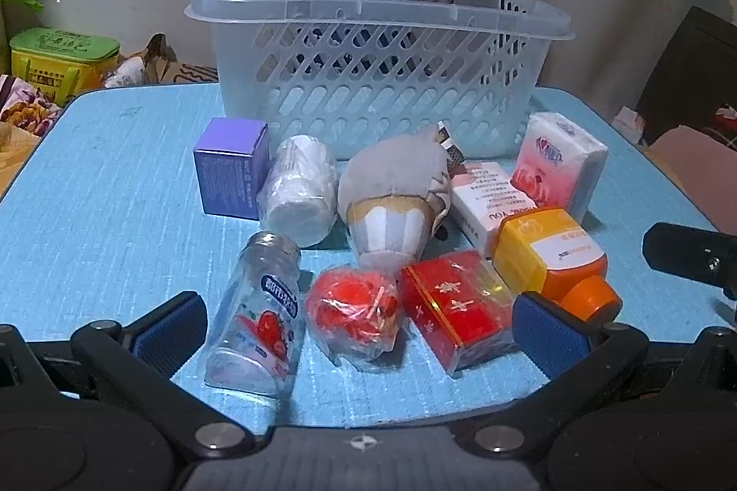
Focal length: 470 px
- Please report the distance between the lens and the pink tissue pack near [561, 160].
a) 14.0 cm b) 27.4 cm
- b)
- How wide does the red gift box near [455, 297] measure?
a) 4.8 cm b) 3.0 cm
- a)
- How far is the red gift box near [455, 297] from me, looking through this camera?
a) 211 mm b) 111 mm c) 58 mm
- a)
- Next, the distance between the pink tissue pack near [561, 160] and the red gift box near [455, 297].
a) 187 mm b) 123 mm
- b)
